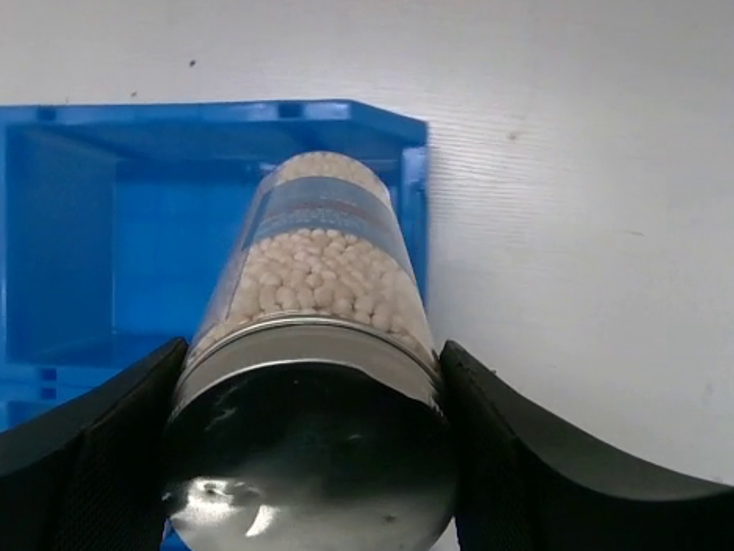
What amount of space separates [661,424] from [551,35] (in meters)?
0.257

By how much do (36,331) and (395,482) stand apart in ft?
1.036

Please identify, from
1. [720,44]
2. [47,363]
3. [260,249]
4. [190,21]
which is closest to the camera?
[260,249]

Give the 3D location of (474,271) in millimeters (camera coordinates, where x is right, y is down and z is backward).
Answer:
(70, -3, -405)

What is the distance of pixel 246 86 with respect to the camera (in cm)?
41.9

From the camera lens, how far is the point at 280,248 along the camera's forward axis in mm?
145

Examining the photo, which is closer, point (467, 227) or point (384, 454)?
point (384, 454)

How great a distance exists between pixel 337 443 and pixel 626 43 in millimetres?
374

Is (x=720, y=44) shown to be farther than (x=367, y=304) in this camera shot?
Yes

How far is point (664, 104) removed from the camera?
1.270ft

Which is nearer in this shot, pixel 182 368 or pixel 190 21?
pixel 182 368

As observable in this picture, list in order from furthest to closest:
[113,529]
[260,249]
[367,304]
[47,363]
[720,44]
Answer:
[720,44] > [47,363] > [260,249] > [367,304] > [113,529]

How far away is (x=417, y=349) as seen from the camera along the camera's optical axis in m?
0.120

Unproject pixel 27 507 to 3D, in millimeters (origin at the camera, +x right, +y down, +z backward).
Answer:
(-40, 28, -70)

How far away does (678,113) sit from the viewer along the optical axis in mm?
386

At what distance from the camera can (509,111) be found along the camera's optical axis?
1.308 ft

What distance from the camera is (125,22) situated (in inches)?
16.85

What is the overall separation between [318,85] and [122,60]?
5.68 inches

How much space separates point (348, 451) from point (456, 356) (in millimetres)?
39

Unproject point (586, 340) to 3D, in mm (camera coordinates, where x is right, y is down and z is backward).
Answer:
(140, 42, -398)

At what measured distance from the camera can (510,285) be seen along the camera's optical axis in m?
0.403

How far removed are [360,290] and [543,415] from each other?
46mm

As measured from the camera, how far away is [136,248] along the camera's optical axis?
0.430 meters
